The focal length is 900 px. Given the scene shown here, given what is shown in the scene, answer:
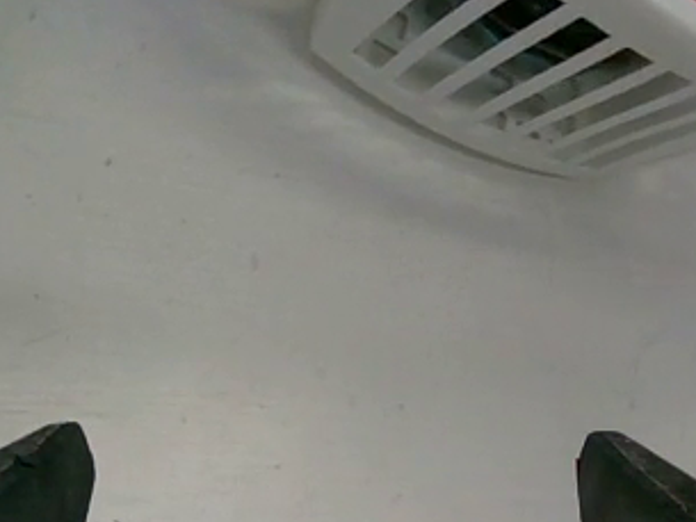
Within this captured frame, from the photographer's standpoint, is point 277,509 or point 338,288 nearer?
point 277,509

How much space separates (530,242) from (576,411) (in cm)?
8.7

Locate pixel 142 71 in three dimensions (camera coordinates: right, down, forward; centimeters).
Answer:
(-8.3, -7.6, 37.1)

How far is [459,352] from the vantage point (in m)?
0.411

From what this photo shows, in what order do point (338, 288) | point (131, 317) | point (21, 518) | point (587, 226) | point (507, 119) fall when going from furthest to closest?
point (587, 226)
point (507, 119)
point (338, 288)
point (131, 317)
point (21, 518)

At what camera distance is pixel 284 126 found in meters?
0.398

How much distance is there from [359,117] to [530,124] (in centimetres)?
7.8

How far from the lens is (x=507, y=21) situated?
1.145 feet

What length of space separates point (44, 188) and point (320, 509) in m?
0.164

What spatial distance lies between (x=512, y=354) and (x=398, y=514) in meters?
0.100

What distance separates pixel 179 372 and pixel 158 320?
0.022 meters

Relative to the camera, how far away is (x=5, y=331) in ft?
1.035

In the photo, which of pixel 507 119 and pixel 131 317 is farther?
pixel 507 119

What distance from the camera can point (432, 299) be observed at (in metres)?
0.411

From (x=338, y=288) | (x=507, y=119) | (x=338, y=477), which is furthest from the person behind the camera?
(x=507, y=119)

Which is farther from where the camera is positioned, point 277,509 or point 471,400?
point 471,400

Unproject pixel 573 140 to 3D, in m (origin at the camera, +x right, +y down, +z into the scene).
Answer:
(0.103, -0.054, 0.413)

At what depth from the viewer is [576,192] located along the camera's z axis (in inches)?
18.80

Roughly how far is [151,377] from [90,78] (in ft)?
0.393

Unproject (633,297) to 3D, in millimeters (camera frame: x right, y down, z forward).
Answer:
(153, 20, 477)

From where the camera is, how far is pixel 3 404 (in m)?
0.308

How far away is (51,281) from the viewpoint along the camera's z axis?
32.8 cm

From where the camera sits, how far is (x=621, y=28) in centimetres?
31.1
